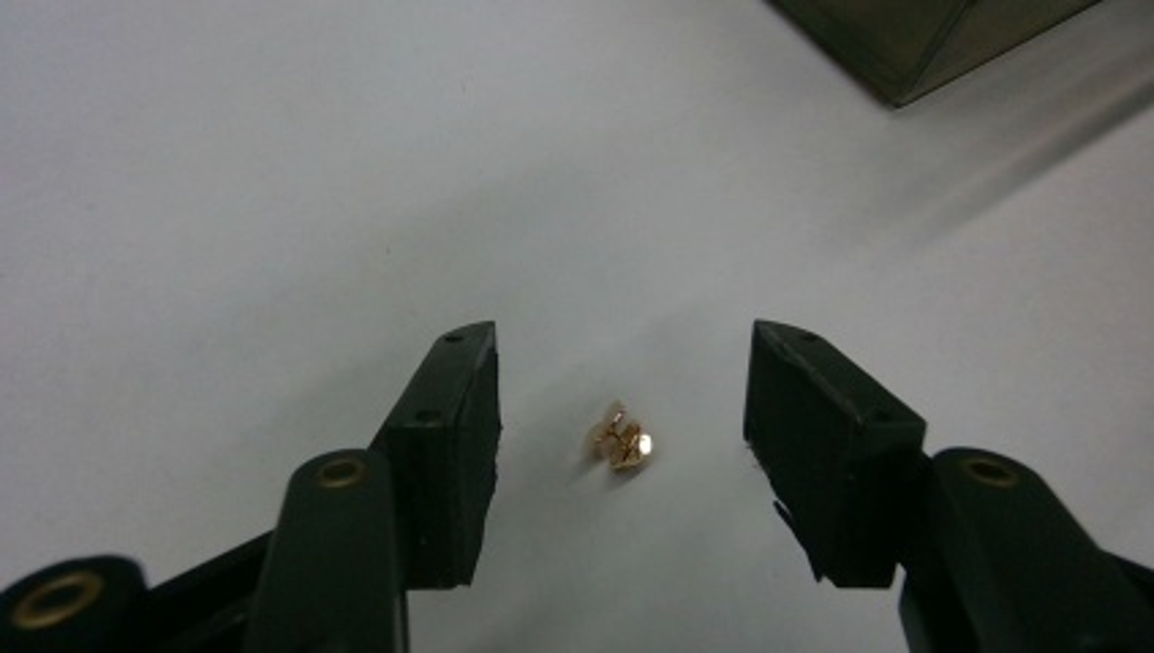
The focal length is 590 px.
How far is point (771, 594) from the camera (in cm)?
11.8
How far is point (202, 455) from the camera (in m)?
0.128
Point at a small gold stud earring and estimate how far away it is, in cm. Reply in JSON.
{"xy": [621, 442], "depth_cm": 12.8}
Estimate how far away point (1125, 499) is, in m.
0.127
